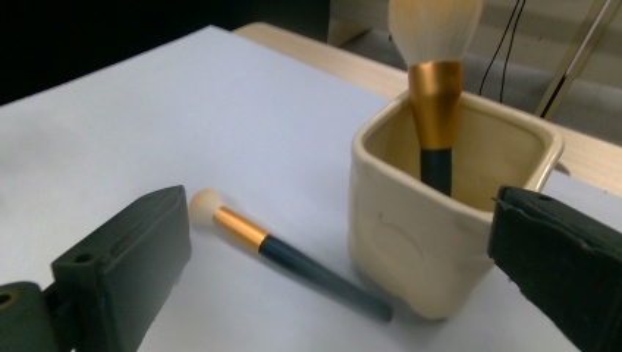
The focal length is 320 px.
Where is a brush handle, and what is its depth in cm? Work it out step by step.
Location: (277, 251)
Endpoints: (263, 243), (390, 317)
Size in pixels = √((390 − 263)² + (317 − 243)²) = 147 px
Physical size ≈ 9.7 cm
Distance from the camera = focal length × physical size ÷ size in pixels = 320 × 9.7 ÷ 147 = 21.1 cm
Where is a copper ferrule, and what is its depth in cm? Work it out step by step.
Location: (434, 77)
Endpoints: (434, 62), (434, 148)
Size in pixels = 148 − 62 = 86 px
Physical size ≈ 4.5 cm
Distance from the camera = focal length × physical size ÷ size in pixels = 320 × 4.5 ÷ 86 = 16.7 cm
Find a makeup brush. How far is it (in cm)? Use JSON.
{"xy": [433, 25], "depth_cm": 15.2}
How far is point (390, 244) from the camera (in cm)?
17.0
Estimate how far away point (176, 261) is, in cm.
8.0
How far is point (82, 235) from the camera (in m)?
0.26
